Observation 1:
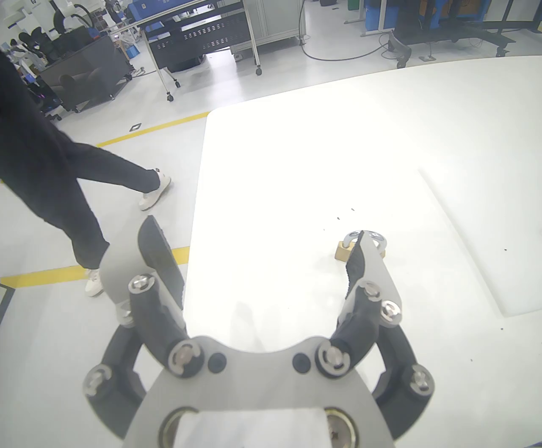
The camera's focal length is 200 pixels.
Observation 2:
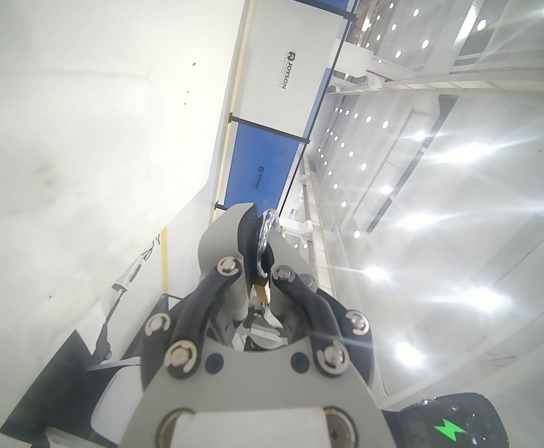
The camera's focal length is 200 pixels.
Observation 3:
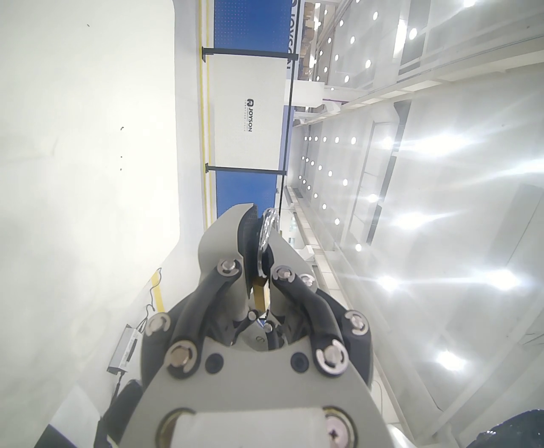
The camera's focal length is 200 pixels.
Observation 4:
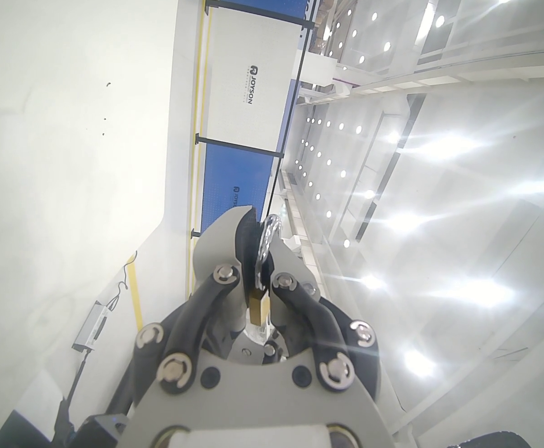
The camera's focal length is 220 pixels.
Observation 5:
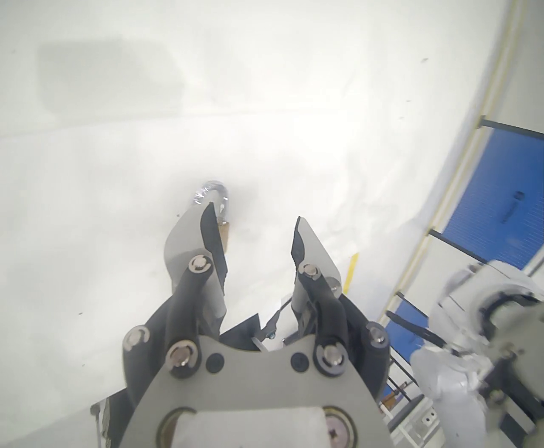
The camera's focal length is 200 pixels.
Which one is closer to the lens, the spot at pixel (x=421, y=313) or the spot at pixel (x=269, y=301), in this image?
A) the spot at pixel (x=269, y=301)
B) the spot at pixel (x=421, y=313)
A
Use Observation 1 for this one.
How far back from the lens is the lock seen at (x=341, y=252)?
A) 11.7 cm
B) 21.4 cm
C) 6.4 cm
B
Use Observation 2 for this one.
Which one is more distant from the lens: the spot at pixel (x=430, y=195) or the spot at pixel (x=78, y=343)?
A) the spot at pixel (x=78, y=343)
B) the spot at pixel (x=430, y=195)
B
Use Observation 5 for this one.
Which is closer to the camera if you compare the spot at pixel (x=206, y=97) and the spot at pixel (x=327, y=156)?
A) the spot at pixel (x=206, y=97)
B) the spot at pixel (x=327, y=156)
A
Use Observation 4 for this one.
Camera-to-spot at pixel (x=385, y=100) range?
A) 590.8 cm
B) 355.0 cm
A
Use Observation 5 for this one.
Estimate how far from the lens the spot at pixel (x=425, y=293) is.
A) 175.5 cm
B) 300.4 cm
B
